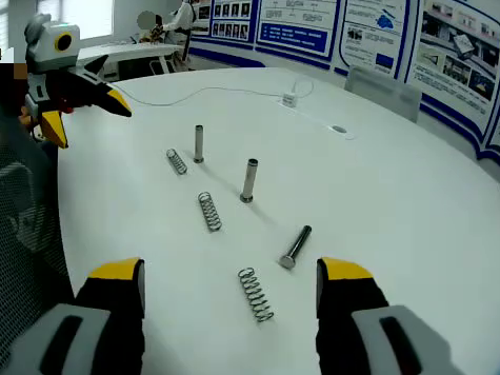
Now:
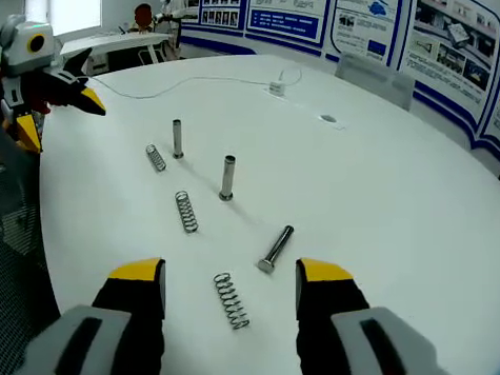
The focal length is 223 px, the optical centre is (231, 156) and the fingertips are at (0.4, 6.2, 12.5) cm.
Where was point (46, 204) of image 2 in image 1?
[64, 202]
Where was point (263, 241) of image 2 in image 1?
[283, 240]
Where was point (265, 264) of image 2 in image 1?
[287, 261]
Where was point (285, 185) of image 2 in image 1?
[301, 190]
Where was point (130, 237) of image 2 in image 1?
[150, 236]
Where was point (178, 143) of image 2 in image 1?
[199, 148]
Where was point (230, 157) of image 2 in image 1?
[253, 160]
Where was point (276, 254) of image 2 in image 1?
[296, 252]
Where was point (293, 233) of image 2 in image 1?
[311, 232]
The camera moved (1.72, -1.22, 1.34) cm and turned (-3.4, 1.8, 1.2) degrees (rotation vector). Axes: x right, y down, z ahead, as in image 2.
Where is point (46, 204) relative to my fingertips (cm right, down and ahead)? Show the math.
In image 1: (64, 202)
Lens distortion: too large to triangulate
Estimated depth ~ 21.2 cm
Right of the camera ~ -24.3 cm
Down from the camera ~ 6.3 cm
From the fingertips = (right, down, depth) - fingertips = (-24.3, 6.3, 21.2) - (0.4, 6.2, 12.5) = (-24.7, 0.1, 8.7) cm
Is that point where the fingertips would close? no
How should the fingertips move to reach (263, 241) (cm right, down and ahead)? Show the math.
In image 1: (283, 240)
Lens distortion: small
Corrected for the turn = (283, 240) rotated by (3.4, -1.8, -1.2) degrees = (276, 224)
Disparity in y = 224 - 241 = -17 px
Pixels from centre = 224 - 156 = 68 px
Depth = (focal length * move down - pixels from centre * move ahead) / disparity = (223 * (-1.22) - 68 * 1.34) / (-17) = (-272.06 - 91.12) / (-17) = -363.18 / (-17) = 21.4 cm
Right of the camera ~ 3.3 cm
Down from the camera ~ 8.7 cm
From the fingertips = (right, down, depth) - fingertips = (3.3, 8.7, 21.4) - (0.4, 6.2, 12.5) = (2.9, 2.5, 8.9) cm
Is that point where the fingertips would close? no
